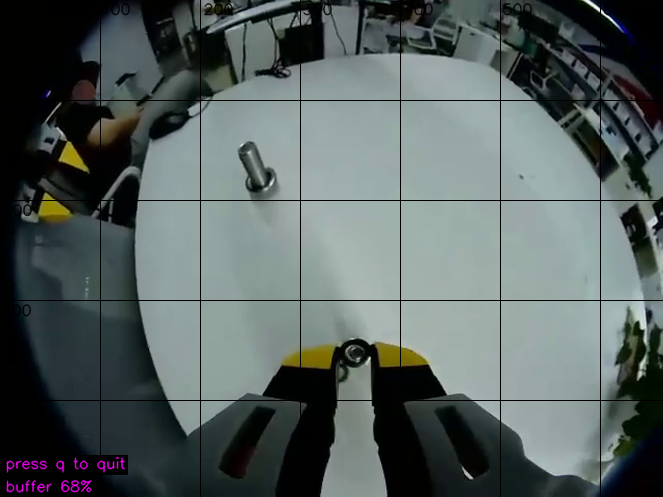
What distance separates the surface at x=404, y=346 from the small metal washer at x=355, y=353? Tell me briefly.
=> Around 7.9 centimetres, point to point.
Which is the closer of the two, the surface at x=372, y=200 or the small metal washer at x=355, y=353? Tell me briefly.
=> the small metal washer at x=355, y=353
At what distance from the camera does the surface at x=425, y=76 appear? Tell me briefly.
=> Around 36.9 centimetres.
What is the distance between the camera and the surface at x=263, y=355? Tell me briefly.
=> Roughly 16.8 centimetres from the viewpoint.
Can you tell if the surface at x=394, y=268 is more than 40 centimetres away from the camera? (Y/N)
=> N
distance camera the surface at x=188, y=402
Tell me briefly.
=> It's roughly 13.9 centimetres from the lens.
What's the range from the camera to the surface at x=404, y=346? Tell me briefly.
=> 17.5 centimetres or so.
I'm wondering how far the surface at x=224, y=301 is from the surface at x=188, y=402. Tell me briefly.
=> About 12.8 centimetres, straight-line.
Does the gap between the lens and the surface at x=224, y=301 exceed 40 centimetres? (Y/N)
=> N
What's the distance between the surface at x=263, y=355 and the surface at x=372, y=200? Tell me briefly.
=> It comes to 18.8 centimetres.
